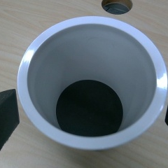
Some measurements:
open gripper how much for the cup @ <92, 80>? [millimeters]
My estimate is 105 millimeters.
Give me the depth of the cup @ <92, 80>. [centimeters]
About 18.7 centimeters.
